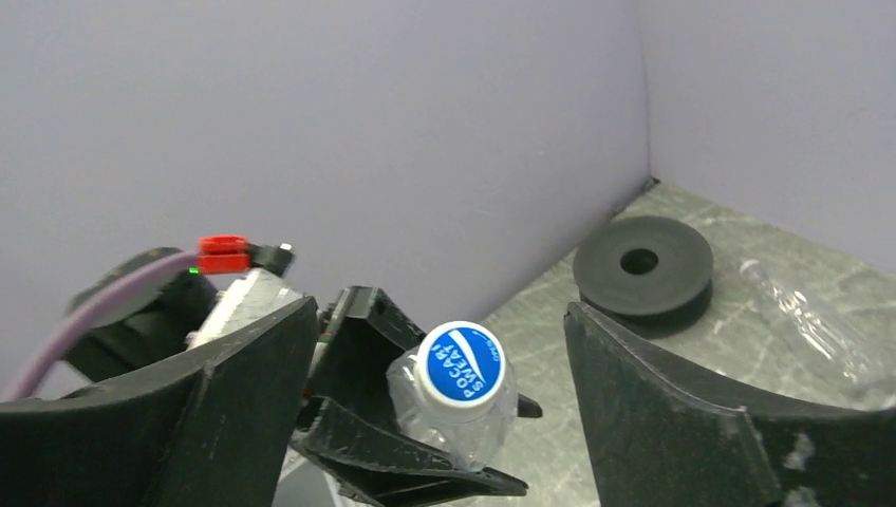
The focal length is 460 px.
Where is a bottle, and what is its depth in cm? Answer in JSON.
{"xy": [835, 351], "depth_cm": 56.2}
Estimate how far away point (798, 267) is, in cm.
66.5
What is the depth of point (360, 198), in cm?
62.1
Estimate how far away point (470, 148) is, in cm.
67.4
